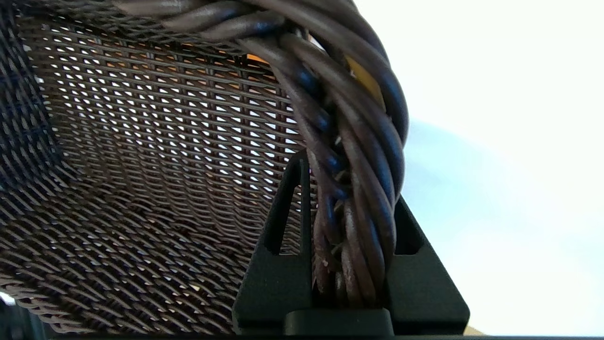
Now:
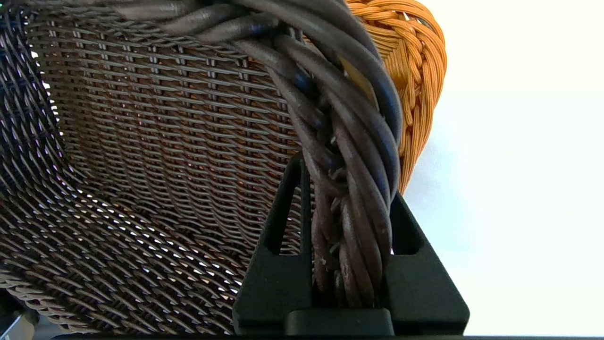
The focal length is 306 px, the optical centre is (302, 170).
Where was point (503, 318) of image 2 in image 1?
[437, 121]
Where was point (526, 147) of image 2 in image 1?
out of view
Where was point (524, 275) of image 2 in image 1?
[446, 74]
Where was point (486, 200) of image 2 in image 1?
[406, 19]
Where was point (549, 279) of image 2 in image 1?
[463, 71]
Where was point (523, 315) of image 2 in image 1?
[451, 111]
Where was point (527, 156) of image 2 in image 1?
out of view
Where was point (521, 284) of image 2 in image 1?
[445, 83]
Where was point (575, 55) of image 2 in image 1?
out of view
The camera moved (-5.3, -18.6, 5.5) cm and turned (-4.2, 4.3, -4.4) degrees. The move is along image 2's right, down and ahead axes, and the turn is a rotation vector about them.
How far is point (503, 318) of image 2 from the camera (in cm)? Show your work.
Match in image 1: (437, 121)
Lens distortion: small
Without the rotation = (437, 121) rotated by (4.2, -4.3, 4.4) degrees = (416, 109)
Shift in y = 109 - 318 = -209 px
Pixels from centre = 109 - 170 = -61 px
Depth = (focal length * move down - pixels from centre * move ahead) / shift = (306 * (-18.6) - (-61) * 5.5) / (-209) = (-5691.6 - (-335.5)) / (-209) = -5356.1 / (-209) = 25.6 cm
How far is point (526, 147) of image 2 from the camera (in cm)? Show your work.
Match in image 1: out of view, so can't triangulate
Depth by eye ~ 21.7 cm
